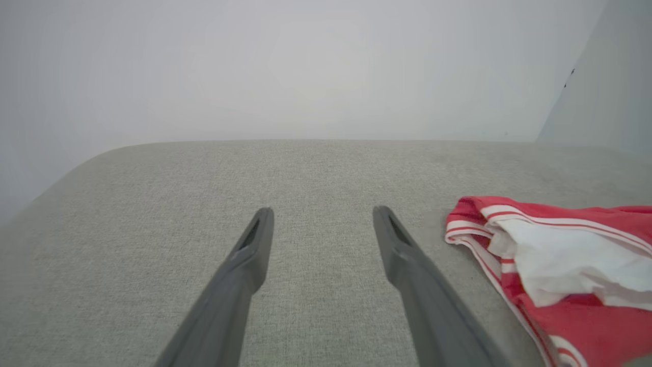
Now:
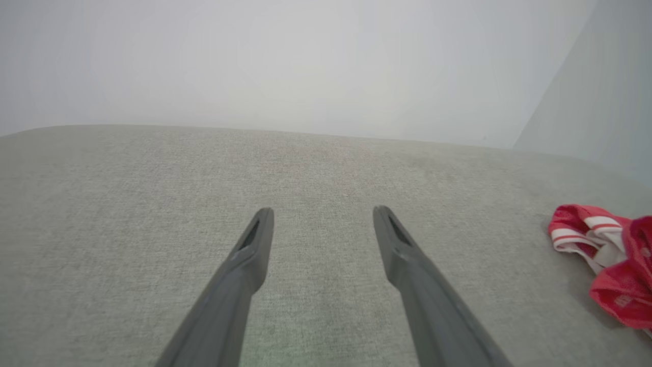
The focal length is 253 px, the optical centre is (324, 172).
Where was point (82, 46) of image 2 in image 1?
[152, 79]
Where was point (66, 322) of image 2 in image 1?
[201, 275]
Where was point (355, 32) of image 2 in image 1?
[377, 47]
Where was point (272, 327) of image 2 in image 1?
[339, 275]
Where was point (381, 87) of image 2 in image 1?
[404, 93]
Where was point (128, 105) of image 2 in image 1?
[188, 125]
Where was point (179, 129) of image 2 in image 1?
[238, 142]
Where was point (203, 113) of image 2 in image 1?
[249, 127]
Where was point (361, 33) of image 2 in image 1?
[383, 48]
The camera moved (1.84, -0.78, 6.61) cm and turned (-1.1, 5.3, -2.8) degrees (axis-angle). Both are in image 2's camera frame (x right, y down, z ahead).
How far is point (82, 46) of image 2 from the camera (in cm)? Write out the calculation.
In image 1: (152, 79)
Lens distortion: too large to triangulate
Depth by eye ≈ 40.7 cm
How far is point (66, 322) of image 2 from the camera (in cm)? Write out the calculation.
In image 1: (201, 275)
Lens distortion: too large to triangulate
Depth by eye ≈ 12.9 cm
